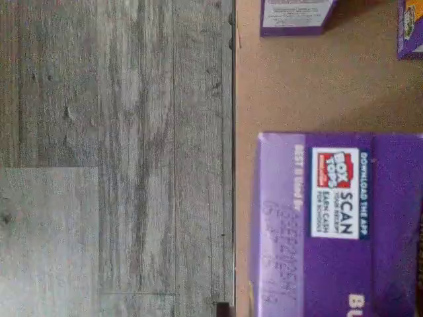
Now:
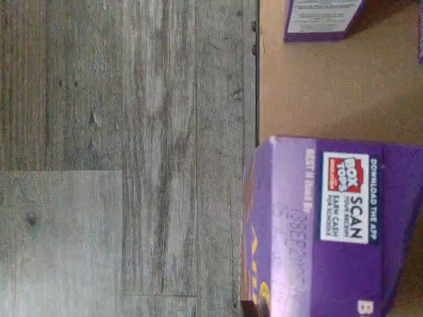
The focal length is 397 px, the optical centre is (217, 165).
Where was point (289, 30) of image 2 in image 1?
[264, 25]
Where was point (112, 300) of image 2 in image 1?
[90, 299]
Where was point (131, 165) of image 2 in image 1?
[108, 162]
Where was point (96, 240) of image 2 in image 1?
[73, 239]
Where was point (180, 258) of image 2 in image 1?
[158, 256]
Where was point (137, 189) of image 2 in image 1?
[114, 187]
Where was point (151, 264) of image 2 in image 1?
[129, 262]
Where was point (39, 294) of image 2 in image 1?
[15, 293]
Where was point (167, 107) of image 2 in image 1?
[144, 102]
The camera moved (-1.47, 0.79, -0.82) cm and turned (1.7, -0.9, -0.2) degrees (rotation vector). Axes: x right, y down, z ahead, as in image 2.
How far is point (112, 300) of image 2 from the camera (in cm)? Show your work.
Match in image 1: (90, 299)
Lens distortion: small
Without the rotation = (90, 299) rotated by (-1.7, 0.9, 0.2) degrees = (95, 311)
Disparity in x = 95 - 112 = -17 px
Pixels from centre = 95 - 217 = -122 px
Depth = (focal length × move right - pixels from centre × move ahead) / disparity = (397 × (-1.47) - (-122) × (-0.82)) / (-17) = (-583.59 - 100.04) / (-17) = -683.63 / (-17) = 40.2 cm
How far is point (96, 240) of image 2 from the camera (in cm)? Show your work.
Match in image 1: (73, 239)
Lens distortion: small
Without the rotation = (73, 239) rotated by (-1.7, 0.9, 0.2) degrees = (79, 250)
Disparity in x = 79 - 96 = -17 px
Pixels from centre = 79 - 217 = -138 px
Depth = (focal length × move right - pixels from centre × move ahead) / disparity = (397 × (-1.47) - (-138) × (-0.82)) / (-17) = (-583.59 - 113.16) / (-17) = -696.75 / (-17) = 41.0 cm
